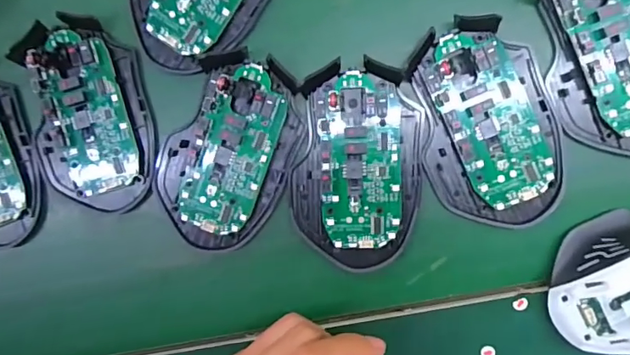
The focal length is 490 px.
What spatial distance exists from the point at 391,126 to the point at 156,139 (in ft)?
0.459

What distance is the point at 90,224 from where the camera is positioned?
29.6 cm

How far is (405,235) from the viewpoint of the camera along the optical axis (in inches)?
11.06

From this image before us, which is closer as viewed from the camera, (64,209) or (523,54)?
(523,54)

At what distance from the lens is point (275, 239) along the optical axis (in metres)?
0.291

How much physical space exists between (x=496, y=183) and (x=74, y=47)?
25.5 cm

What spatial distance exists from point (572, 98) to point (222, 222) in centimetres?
21.1

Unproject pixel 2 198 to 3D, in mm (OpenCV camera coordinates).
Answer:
(-191, 13, 299)

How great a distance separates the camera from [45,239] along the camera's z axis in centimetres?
30.8

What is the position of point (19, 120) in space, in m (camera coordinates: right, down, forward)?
(-0.182, -0.035, 0.301)

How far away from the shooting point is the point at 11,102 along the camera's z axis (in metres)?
0.301

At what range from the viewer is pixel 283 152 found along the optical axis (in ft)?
0.938

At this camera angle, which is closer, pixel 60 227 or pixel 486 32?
pixel 486 32

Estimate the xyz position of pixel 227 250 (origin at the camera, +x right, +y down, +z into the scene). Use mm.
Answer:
(-53, 44, 293)

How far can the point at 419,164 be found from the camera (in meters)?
0.280

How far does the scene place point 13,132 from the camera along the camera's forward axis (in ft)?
0.980

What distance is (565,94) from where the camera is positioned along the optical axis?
271 mm

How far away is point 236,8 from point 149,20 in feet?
0.170

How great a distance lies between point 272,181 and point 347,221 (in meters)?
0.050

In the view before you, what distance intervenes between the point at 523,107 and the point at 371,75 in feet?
0.280
